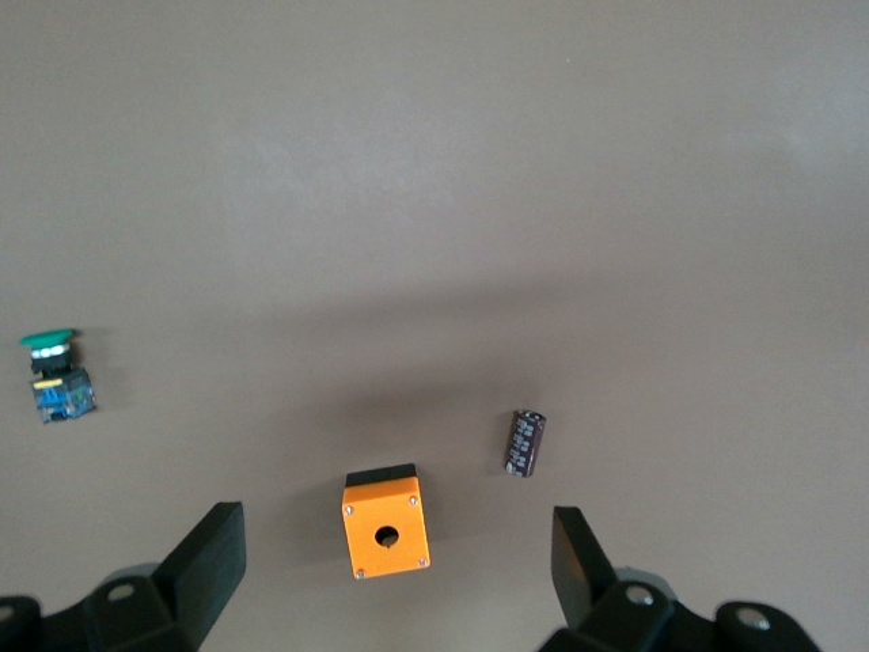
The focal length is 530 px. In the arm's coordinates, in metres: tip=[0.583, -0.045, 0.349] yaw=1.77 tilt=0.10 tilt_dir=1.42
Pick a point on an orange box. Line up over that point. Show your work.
Orange box: pixel (383, 523)
Spot straight below the gripper: (388, 335)
Offset right in the picture ≈ -0.009 m
Offset up in the picture ≈ -0.167 m
Picture right, in the arm's axes = (cos(yaw), sin(yaw)) = (cos(1.77), sin(1.77)) = (-0.198, 0.980)
Picture up, in the arm's axes = (-sin(yaw), cos(yaw)) = (-0.980, -0.198)
Move = offset right × picture right + offset up × picture up = -0.009 × (-0.198, 0.980) + (-0.167) × (-0.980, -0.198) = (0.165, 0.024) m
Target = tip + move = (0.583, -0.045) + (0.165, 0.024) = (0.748, -0.021) m
Length of the move = √(0.165² + 0.024²) = 0.167 m
Lined up before the move (within 0.02 m)? 0.167 ≥ 0.02, so no
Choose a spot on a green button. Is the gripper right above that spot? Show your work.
Green button: pixel (53, 375)
Spot straight below the gripper: (388, 335)
Offset right in the picture ≈ -0.293 m
Offset up in the picture ≈ -0.023 m
Picture right, in the arm's axes = (cos(yaw), sin(yaw)) = (cos(1.77), sin(1.77)) = (-0.198, 0.980)
Picture up, in the arm's axes = (-sin(yaw), cos(yaw)) = (-0.980, -0.198)
Move = offset right × picture right + offset up × picture up = -0.293 × (-0.198, 0.980) + (-0.023) × (-0.980, -0.198) = (0.081, -0.283) m
Target = tip + move = (0.583, -0.045) + (0.081, -0.283) = (0.664, -0.328) m
Length of the move = √(0.081² + (-0.283)²) = 0.294 m
Lined up (within 0.02 m)? 0.294 ≥ 0.02, so no
